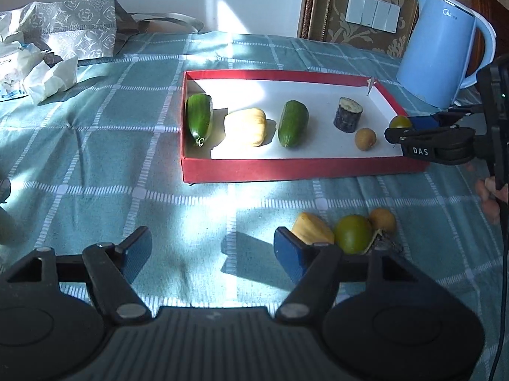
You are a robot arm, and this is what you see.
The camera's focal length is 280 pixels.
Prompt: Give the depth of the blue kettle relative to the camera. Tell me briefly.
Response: 40.0 cm or so.

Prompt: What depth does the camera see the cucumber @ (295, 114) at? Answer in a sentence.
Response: The cucumber @ (295, 114) sits about 31.0 cm away.

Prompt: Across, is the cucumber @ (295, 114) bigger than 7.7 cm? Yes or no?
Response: no

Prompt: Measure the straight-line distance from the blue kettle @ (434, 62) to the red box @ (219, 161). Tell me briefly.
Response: About 50.5 cm.

